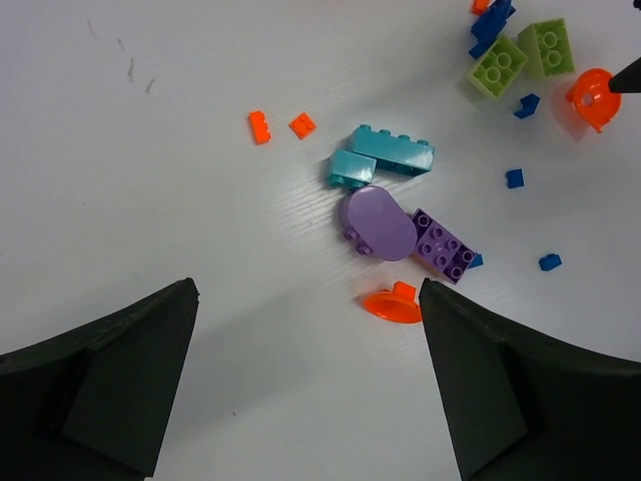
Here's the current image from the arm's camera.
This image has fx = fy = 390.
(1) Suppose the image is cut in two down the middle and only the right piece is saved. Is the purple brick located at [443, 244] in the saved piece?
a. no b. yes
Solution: b
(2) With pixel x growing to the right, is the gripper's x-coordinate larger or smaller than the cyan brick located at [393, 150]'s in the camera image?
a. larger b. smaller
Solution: b
